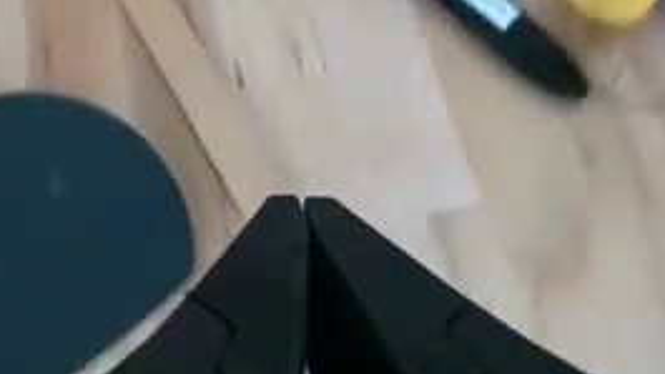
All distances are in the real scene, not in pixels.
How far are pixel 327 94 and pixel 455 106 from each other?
53mm

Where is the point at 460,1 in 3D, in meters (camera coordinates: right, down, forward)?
(0.053, -0.079, 0.348)

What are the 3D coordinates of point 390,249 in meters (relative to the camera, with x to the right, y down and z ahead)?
(0.006, 0.006, 0.087)

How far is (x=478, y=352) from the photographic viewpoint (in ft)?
0.221

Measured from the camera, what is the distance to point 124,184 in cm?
31.4

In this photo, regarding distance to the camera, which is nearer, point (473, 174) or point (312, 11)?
point (473, 174)

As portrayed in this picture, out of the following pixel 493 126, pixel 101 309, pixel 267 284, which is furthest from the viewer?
pixel 493 126

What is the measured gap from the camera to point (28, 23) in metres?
0.363

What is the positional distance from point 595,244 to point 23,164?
0.715ft

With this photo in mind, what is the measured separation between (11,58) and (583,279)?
257 mm

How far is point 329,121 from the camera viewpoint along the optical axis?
1.125 ft

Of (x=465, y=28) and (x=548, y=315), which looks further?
(x=465, y=28)

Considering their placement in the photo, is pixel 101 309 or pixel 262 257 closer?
pixel 262 257

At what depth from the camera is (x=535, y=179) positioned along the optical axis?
0.333 metres

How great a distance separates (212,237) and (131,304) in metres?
0.040

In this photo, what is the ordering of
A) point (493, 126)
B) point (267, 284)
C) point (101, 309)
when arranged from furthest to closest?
point (493, 126) > point (101, 309) > point (267, 284)

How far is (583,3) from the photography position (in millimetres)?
348

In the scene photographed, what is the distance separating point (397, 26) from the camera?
359mm

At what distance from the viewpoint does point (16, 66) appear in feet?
1.166

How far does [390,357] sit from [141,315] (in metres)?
0.261

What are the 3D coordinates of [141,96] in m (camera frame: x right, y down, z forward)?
(-0.084, -0.039, 0.348)

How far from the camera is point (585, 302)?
1.035 feet

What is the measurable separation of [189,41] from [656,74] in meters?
0.195
